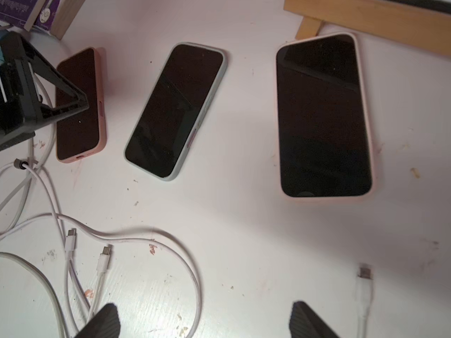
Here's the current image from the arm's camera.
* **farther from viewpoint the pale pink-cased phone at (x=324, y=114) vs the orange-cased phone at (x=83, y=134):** The orange-cased phone
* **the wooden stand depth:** 0.167 metres
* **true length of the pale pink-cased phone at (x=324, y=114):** 0.152 metres
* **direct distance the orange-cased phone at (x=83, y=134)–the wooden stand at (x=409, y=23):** 0.338 metres
